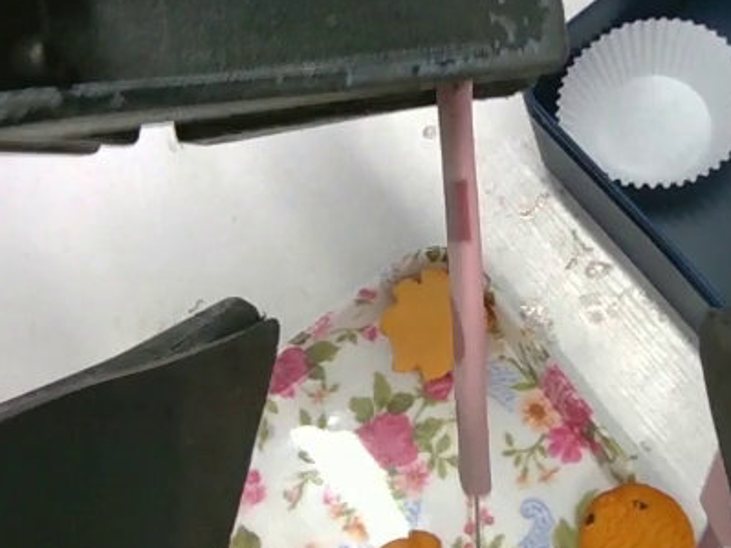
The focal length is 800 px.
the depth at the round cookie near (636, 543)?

10.7 inches

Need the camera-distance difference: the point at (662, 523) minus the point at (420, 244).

-3.2 inches

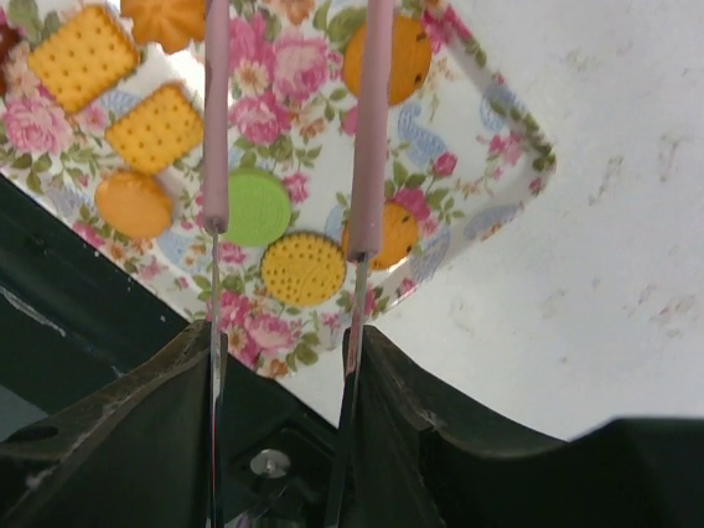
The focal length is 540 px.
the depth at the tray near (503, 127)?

11.3 inches

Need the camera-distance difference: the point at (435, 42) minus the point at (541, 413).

-5.3 inches

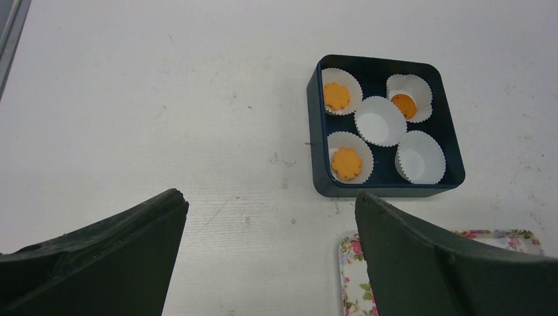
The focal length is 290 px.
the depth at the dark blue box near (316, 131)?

14.7 inches

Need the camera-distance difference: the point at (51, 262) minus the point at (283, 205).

-11.9 inches

